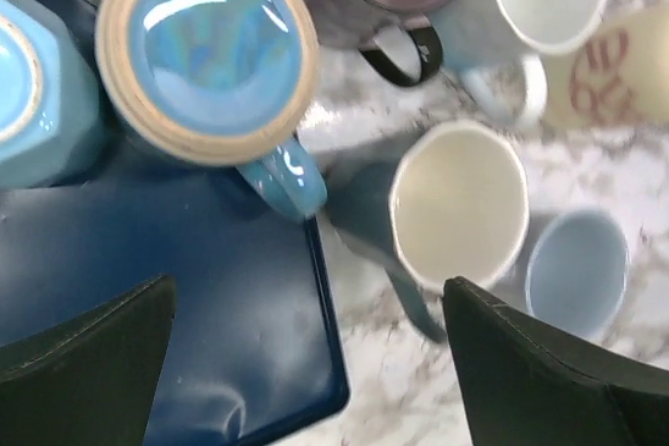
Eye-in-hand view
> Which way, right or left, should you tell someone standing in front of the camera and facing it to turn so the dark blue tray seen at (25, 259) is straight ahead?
Right
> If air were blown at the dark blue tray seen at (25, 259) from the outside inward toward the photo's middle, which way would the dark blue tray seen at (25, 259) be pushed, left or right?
Right
